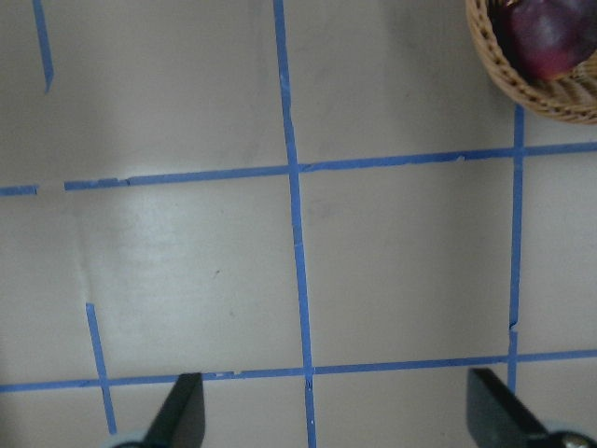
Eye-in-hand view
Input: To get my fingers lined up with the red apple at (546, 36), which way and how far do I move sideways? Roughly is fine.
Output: 20 centimeters to the right
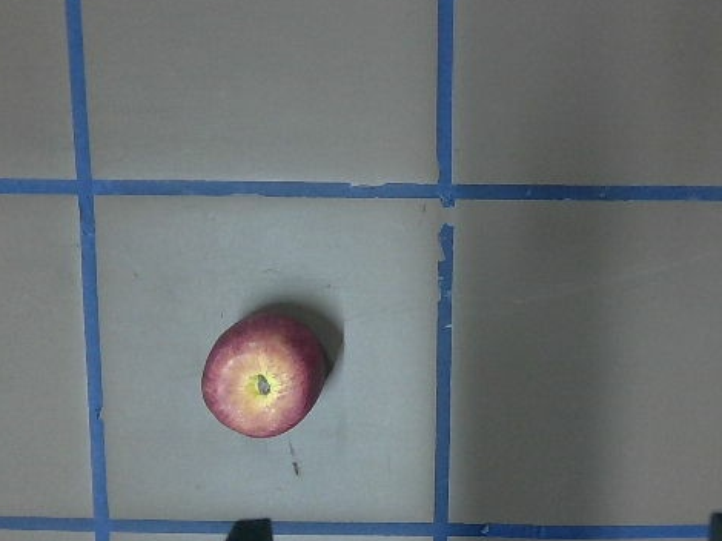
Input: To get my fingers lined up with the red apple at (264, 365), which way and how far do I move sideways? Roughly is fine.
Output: 11 centimeters to the left
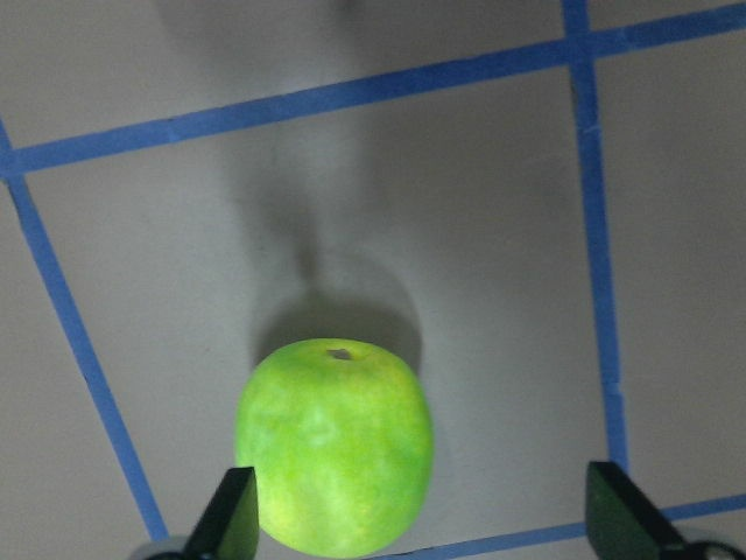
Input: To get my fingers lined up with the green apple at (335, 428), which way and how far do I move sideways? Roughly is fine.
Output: 3 centimeters to the left
